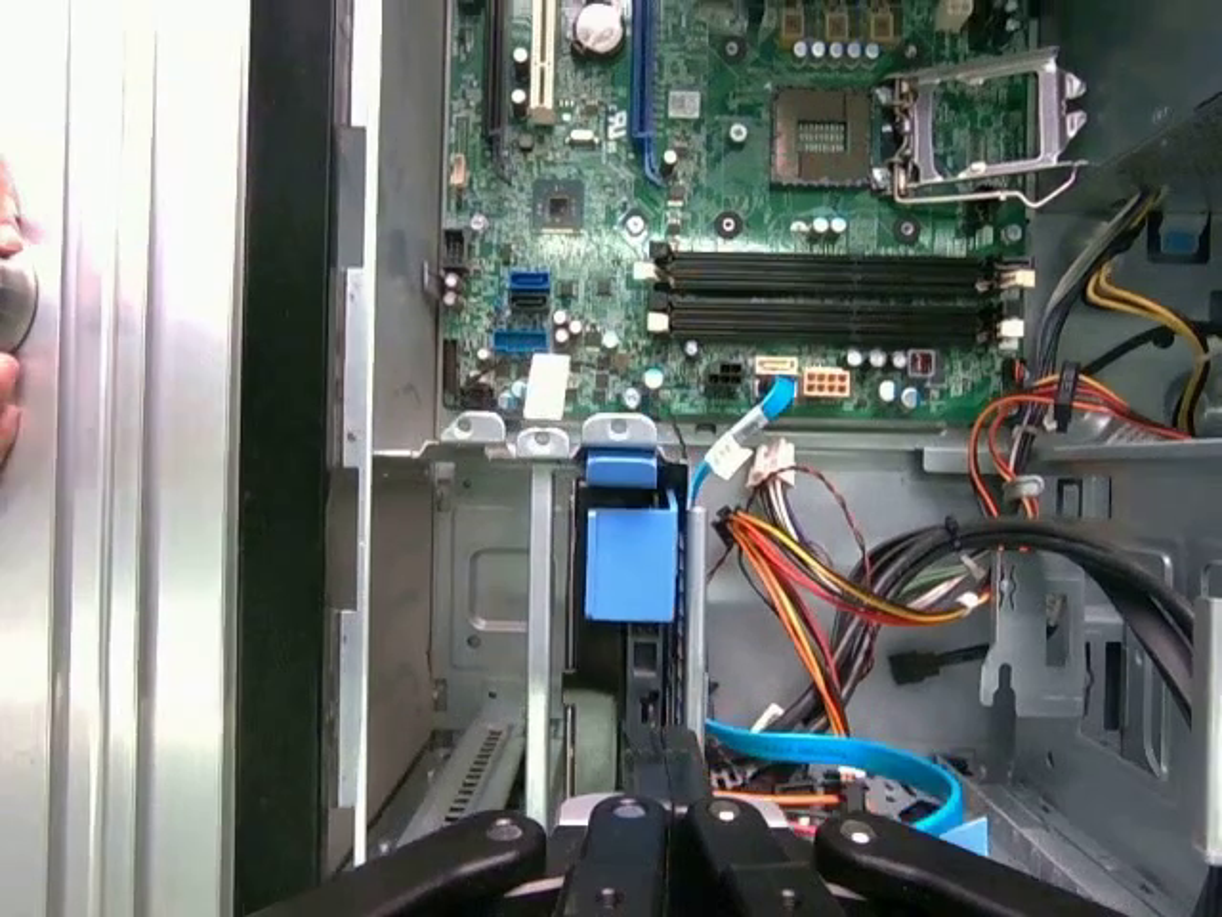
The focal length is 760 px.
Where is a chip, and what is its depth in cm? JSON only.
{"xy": [821, 125], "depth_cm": 31.6}
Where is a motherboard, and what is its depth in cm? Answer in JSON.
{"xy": [676, 214], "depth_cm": 31.8}
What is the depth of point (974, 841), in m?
0.142
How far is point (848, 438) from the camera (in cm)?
32.6
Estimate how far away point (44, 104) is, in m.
0.340
